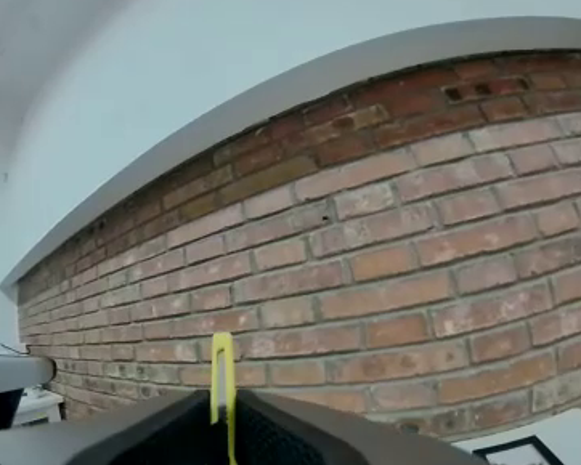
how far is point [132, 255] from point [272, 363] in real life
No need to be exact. 518 millimeters.
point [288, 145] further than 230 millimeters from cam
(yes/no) Yes.
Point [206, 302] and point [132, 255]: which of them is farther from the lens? Point [132, 255].
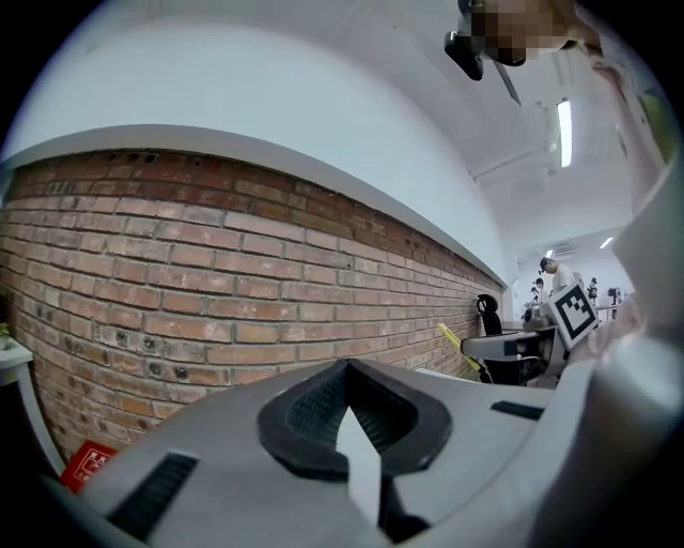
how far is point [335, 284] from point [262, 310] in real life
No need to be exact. 233 millimeters.
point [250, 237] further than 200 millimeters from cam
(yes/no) Yes.
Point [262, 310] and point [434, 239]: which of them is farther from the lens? Point [434, 239].
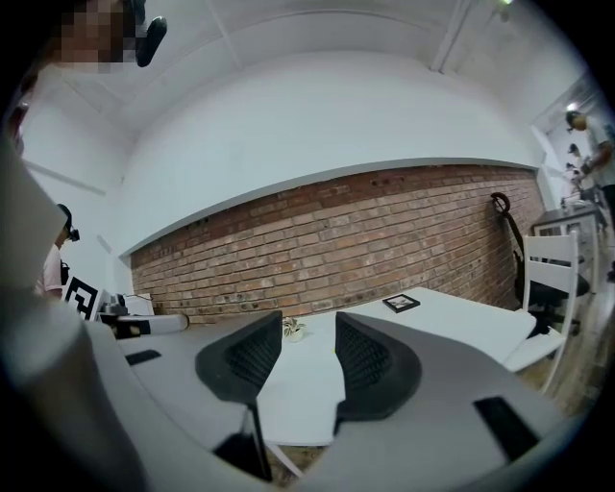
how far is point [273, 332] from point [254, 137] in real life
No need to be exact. 963 millimeters.
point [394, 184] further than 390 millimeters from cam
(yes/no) Yes.
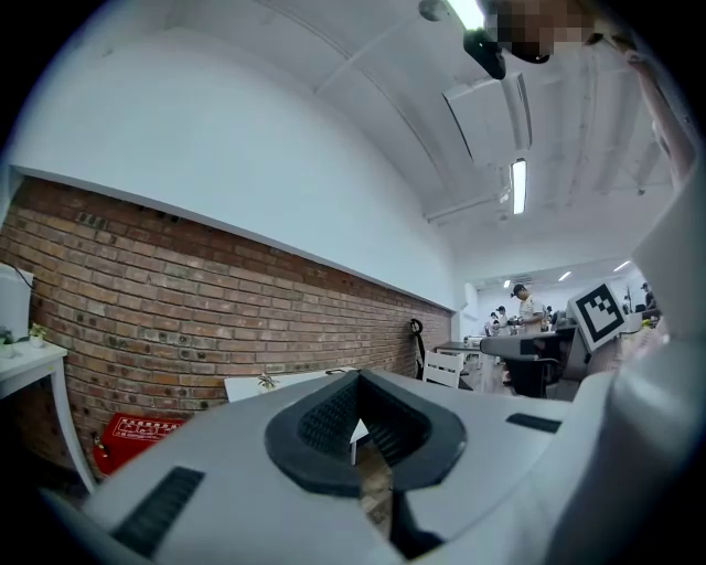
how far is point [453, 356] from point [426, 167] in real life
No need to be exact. 2343 millimeters.
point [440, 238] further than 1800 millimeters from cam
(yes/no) Yes.
